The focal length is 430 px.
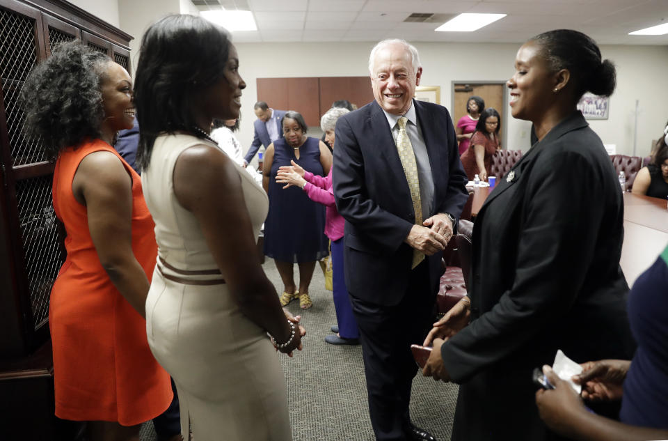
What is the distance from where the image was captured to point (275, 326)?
1.05 m

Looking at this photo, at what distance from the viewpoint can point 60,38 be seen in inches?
84.6

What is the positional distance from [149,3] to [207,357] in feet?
17.6

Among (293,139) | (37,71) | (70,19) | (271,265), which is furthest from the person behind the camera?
(271,265)

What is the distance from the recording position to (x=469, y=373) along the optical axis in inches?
42.0

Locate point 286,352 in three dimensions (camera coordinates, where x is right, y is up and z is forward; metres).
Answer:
(-0.12, -0.34, 1.14)

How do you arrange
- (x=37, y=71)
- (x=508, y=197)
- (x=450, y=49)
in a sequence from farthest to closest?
(x=450, y=49)
(x=37, y=71)
(x=508, y=197)

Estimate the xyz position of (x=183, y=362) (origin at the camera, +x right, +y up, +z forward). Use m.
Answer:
(-0.35, -0.33, 1.01)

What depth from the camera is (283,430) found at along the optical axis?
1083mm

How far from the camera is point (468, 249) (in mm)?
1764

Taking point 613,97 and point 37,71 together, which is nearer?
point 37,71

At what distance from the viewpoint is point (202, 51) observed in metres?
0.94

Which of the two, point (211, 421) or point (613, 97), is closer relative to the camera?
point (211, 421)

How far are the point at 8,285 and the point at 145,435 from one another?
0.93m

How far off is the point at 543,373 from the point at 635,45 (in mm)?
11324

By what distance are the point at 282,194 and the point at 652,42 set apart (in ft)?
32.2

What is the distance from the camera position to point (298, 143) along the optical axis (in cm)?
338

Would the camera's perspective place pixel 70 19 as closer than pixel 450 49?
Yes

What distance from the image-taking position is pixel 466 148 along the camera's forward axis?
20.5 ft

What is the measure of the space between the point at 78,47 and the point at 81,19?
0.98 meters

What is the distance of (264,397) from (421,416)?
137 centimetres

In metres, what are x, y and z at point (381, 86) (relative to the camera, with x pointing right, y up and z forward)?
(0.19, 0.53, 1.73)

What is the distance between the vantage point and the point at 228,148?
3.53 metres
